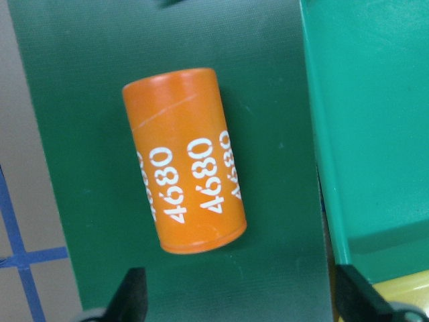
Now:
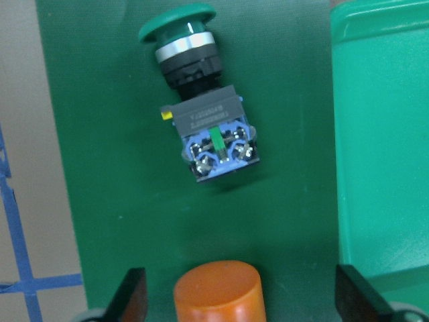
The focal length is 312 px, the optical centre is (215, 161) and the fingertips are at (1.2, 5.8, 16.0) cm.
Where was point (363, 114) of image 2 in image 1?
[346, 71]
